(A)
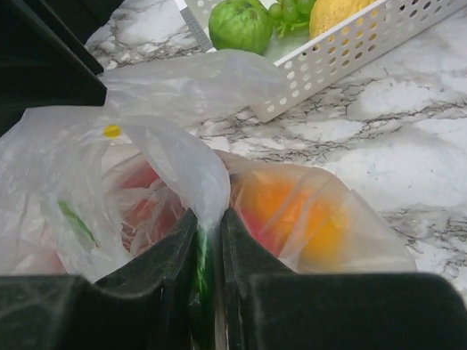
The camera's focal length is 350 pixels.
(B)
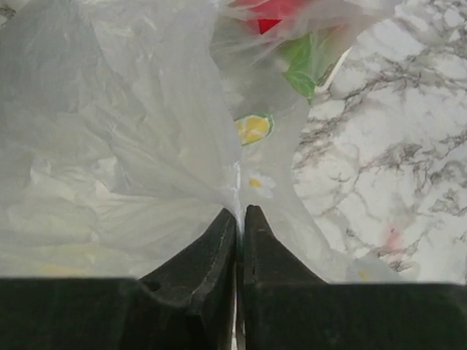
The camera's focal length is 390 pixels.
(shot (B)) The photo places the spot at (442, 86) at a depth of 25.3 in.
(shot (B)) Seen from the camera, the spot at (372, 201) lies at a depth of 20.4 in.
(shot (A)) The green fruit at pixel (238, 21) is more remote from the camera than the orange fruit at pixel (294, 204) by 3.1 in.
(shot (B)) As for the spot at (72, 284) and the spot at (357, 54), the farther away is the spot at (357, 54).
